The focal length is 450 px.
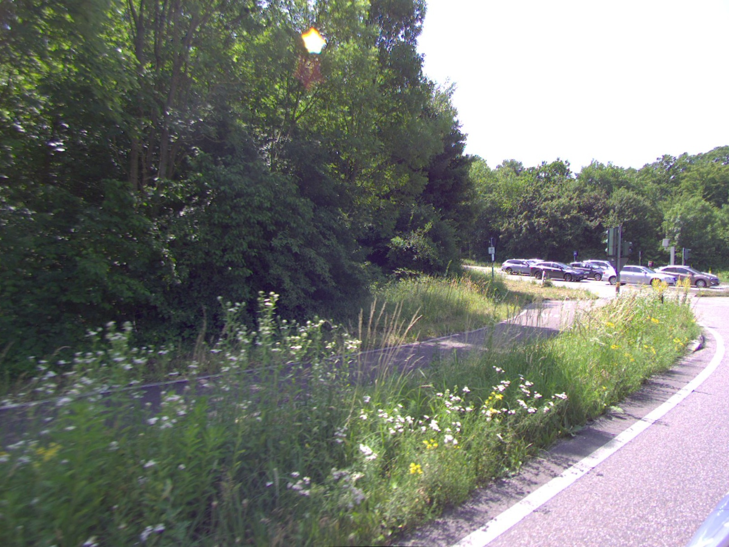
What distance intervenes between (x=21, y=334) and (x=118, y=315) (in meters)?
1.36

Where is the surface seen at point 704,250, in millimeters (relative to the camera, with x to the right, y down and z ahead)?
(40214, -2539, 52126)

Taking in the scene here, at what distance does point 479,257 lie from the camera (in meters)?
70.9

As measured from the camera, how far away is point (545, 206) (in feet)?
203

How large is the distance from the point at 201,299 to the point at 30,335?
2567 millimetres

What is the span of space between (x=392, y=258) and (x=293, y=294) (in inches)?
386

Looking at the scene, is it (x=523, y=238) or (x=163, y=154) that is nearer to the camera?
(x=163, y=154)

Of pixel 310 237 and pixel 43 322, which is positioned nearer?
pixel 43 322

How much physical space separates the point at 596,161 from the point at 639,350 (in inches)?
2740

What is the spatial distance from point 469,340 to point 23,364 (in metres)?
7.88

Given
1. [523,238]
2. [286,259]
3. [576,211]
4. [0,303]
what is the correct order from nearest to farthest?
[0,303], [286,259], [576,211], [523,238]

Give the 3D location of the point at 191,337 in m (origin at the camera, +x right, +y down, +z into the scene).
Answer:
(-3.04, 1.08, 8.09)

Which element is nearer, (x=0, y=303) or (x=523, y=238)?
(x=0, y=303)

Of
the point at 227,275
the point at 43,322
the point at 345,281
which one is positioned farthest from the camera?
the point at 345,281

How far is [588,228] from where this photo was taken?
6031 centimetres

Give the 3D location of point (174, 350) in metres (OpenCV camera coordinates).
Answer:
(-3.18, 1.24, 7.73)

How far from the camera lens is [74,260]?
7.33 meters

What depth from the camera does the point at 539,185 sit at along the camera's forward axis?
6775cm

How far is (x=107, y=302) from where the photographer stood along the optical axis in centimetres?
741

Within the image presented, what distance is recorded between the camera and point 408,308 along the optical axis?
39.3 ft

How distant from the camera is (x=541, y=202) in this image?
209 ft

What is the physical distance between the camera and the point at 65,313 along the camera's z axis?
7.29 metres

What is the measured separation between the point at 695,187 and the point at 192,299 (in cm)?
8117
